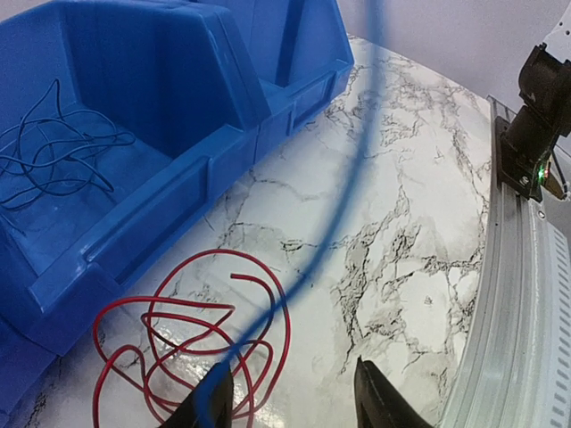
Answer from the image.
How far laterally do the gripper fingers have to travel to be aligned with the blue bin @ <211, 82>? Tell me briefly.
Best guess: 0.043 metres to the left.

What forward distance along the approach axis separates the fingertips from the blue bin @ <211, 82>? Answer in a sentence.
The blue bin @ <211, 82> is 0.098 metres ahead.

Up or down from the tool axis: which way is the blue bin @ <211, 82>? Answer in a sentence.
The gripper should go up.

